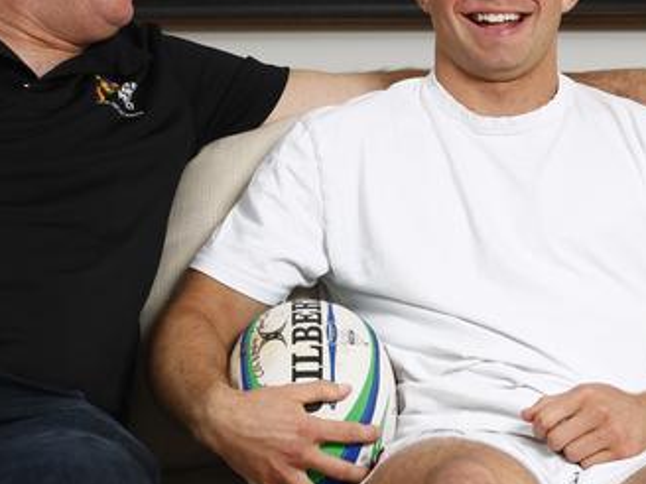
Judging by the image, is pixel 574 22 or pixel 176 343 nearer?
pixel 176 343

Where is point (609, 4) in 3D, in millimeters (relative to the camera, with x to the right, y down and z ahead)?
(549, -456, 3107)

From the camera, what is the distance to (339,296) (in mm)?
2160

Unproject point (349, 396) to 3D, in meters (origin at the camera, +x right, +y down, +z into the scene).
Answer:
(0.03, 0.18, 1.88)

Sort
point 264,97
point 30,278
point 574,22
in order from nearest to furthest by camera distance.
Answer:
point 30,278, point 264,97, point 574,22

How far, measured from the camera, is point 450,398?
197 cm

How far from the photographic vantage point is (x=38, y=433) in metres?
1.80

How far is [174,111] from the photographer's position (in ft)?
7.39

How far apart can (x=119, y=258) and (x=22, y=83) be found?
293 mm

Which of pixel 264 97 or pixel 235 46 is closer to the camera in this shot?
pixel 264 97

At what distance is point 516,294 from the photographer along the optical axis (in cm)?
203

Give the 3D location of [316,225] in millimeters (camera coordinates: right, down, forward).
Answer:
(-9, -22, 2115)

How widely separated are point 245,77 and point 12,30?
36cm

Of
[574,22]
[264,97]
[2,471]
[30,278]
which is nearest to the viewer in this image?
[2,471]

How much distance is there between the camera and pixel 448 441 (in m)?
1.85

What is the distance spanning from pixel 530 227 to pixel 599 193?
0.10 m

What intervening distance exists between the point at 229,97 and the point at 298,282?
0.38 meters

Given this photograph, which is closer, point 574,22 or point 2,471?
point 2,471

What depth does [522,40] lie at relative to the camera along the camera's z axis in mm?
2101

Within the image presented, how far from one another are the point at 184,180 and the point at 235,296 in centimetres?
32

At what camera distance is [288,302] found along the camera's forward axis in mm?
2055

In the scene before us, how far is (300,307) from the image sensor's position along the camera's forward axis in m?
1.98

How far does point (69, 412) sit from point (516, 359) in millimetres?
546
